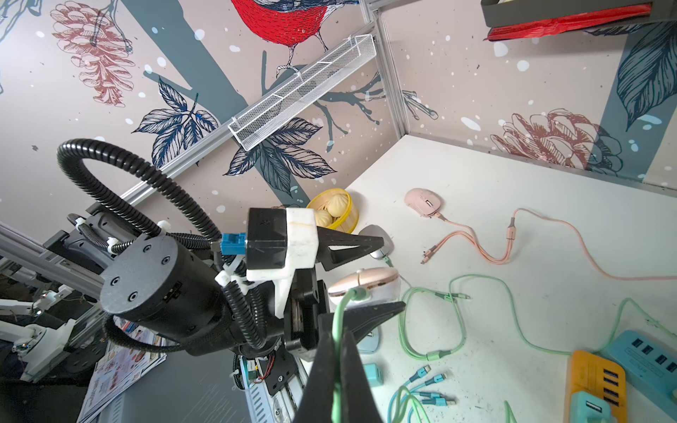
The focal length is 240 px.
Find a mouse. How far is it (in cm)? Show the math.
Pixel: (421, 198)
Endpoints: (409, 190), (436, 211)
Apparent size = √((436 − 409)² + (211 − 190)²) = 34 px
Actual size ≈ 9.0 cm
Distance = focal length × actual size / apparent size = 240 × 9.0 / 34 = 63.5 cm
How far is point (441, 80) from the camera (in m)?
0.70
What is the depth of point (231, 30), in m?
0.57
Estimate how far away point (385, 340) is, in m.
0.47
